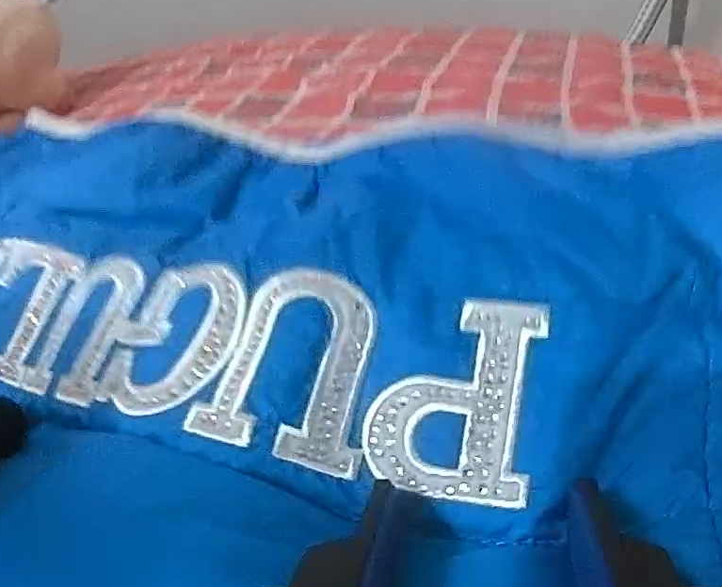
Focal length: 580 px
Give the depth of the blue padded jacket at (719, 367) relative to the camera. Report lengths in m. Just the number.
0.122
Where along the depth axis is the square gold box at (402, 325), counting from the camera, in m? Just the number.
No square gold box in view.
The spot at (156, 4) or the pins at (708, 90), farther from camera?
Can't see any pins.
